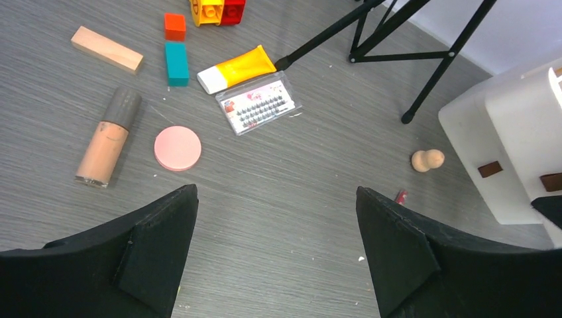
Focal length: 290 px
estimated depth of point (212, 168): 14.8 inches
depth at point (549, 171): 14.2 inches
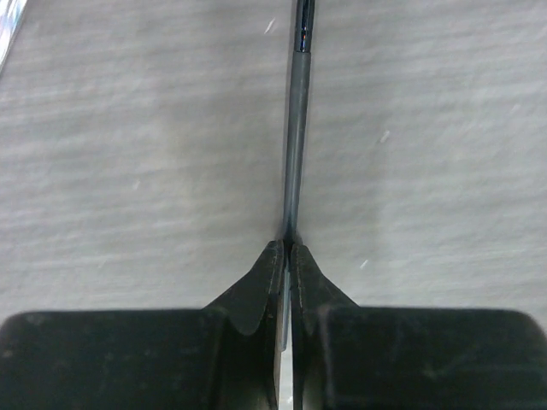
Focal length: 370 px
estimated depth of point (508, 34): 4.5 inches
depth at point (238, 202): 5.7 inches
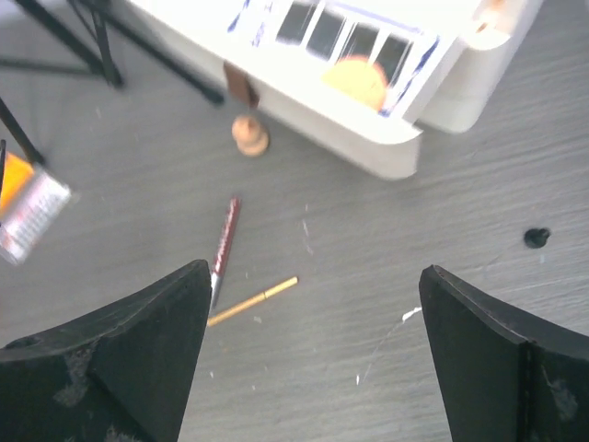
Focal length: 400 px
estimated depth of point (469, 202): 16.5 inches
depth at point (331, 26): 12.7 inches
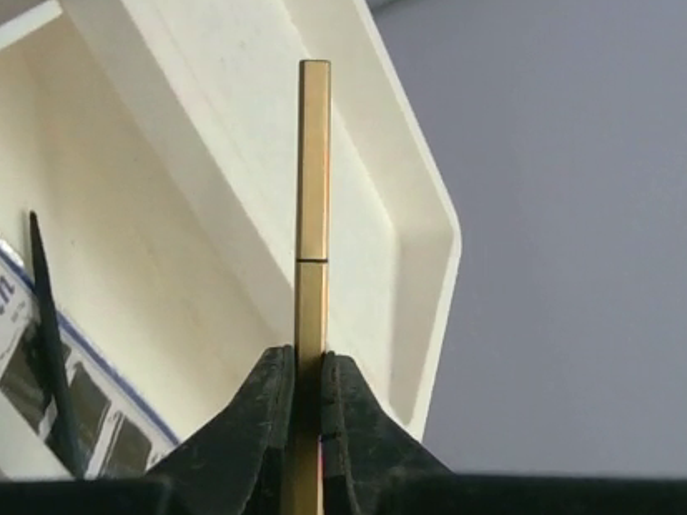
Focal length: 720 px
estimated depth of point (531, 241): 22.2 inches
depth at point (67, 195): 11.7 inches
